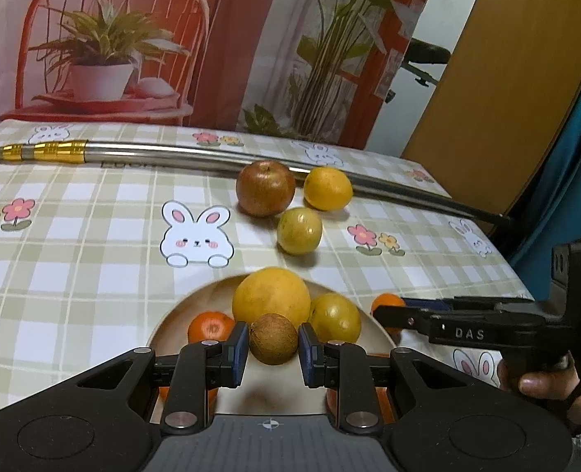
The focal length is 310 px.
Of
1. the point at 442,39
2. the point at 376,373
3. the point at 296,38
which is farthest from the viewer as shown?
the point at 442,39

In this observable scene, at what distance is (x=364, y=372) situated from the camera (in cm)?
8.2

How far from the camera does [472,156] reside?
63.0cm

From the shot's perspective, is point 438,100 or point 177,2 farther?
point 438,100

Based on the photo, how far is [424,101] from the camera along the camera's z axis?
980 millimetres

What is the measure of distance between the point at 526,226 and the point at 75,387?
2.912 feet

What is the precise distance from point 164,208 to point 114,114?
42.6cm

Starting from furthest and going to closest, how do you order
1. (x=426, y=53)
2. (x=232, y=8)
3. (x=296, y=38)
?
(x=426, y=53) → (x=296, y=38) → (x=232, y=8)

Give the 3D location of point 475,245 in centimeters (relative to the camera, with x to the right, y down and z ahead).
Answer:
(33.3, 1.2, 48.4)

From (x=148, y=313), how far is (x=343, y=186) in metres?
0.264

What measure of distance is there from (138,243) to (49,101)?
0.521m

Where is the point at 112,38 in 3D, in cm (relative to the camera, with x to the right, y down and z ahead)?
(-34.3, -40.3, 44.2)

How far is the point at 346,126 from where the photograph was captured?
797 millimetres

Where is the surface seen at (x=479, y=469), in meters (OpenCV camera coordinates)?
(0.037, 0.042, 0.037)

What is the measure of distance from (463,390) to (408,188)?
0.466 m

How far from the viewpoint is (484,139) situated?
23.50 inches

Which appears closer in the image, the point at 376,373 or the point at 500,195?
the point at 376,373

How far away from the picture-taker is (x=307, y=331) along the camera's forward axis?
5.07 inches

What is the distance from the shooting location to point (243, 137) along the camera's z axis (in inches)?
19.75

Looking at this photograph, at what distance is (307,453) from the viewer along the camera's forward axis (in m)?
0.048

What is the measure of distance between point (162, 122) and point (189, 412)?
2.264ft

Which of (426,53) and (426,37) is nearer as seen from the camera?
(426,53)

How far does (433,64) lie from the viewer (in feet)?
2.962
